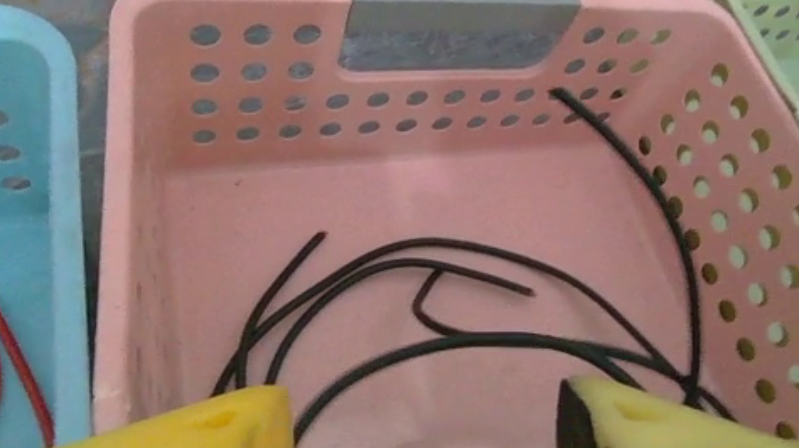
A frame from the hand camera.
How far would the fingers have to move in a straight line to touch the pink basket at pixel (x=223, y=85)?
=> The separation between the fingertips and the pink basket at pixel (x=223, y=85) measures 14.1 centimeters.
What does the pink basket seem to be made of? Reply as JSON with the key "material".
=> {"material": "plastic"}
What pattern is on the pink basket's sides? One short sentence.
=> The sides have rows of oval and round holes.
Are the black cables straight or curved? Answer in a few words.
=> Mostly curved and loosely tangled
